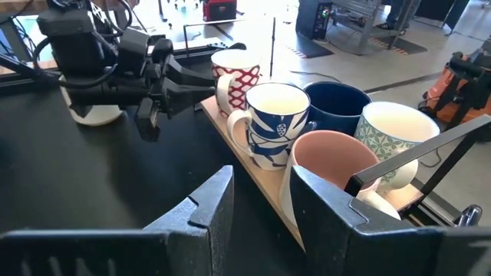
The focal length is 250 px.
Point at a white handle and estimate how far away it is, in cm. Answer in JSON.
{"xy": [227, 79], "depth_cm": 37.9}
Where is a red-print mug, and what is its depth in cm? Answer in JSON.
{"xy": [235, 62], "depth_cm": 39.6}
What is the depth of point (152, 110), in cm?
32.0
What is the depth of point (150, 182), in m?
0.397
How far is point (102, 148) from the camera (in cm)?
45.3
